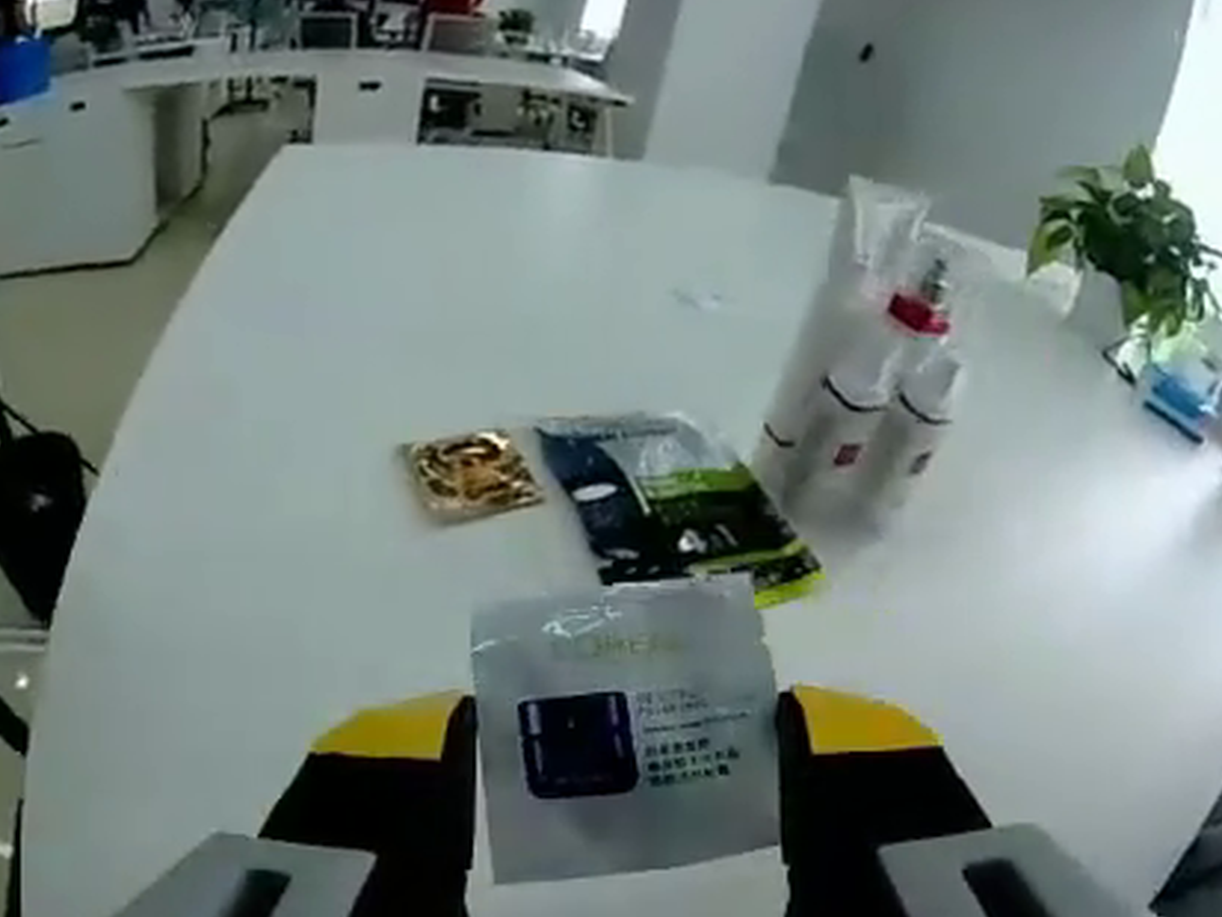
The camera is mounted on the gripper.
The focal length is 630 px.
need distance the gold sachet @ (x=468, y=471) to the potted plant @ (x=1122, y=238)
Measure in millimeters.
That's roughly 1095 mm.

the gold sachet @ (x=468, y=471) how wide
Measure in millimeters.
I'd put it at 59 mm.

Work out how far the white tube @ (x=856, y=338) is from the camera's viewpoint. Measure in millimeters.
Roughly 297 mm.

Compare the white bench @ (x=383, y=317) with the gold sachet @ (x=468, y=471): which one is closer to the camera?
The gold sachet is closer.

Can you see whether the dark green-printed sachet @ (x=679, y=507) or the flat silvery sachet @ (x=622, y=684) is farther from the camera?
The dark green-printed sachet sits farther back.

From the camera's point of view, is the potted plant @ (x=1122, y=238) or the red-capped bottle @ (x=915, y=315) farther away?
The potted plant is more distant.

